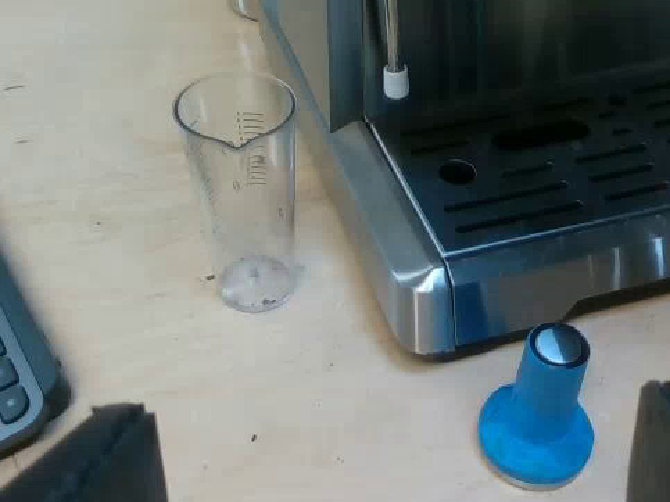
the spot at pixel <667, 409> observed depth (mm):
104
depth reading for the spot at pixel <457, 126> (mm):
452
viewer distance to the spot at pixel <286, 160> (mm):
377
